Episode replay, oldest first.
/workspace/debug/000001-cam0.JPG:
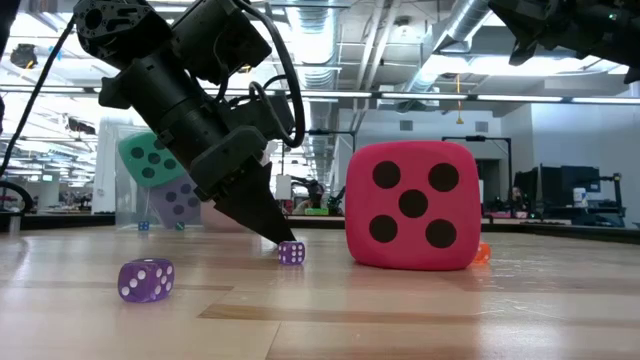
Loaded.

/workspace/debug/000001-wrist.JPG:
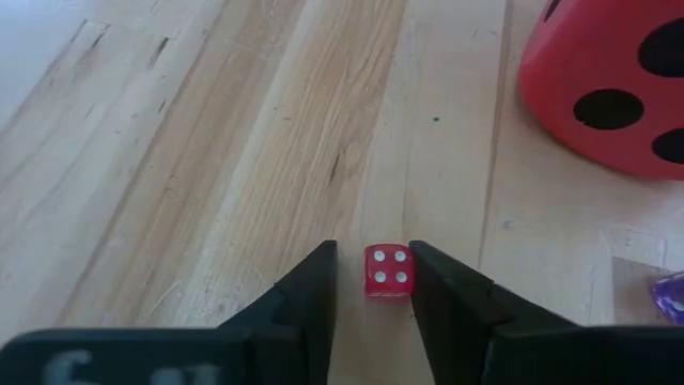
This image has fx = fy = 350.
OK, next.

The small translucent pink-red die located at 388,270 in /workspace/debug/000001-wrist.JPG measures 1.3 cm across.
